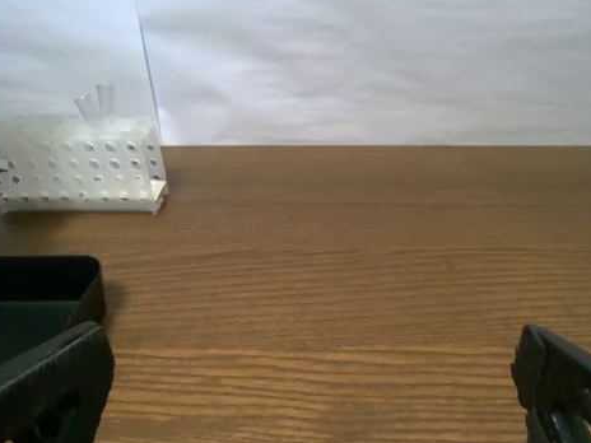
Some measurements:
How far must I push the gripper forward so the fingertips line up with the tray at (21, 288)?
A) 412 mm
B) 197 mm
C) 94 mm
B
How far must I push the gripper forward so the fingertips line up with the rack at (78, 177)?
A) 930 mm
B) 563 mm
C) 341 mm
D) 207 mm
C
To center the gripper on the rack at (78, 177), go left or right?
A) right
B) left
B
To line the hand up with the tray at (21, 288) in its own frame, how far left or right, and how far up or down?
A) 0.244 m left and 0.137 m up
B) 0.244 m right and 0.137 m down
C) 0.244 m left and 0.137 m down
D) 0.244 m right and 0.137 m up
C
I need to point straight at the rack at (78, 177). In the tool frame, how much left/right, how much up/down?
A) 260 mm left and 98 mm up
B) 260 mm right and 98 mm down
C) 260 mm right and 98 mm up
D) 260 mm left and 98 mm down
D
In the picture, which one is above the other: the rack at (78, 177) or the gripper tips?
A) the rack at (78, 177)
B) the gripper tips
A
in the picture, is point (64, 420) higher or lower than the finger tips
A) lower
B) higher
A
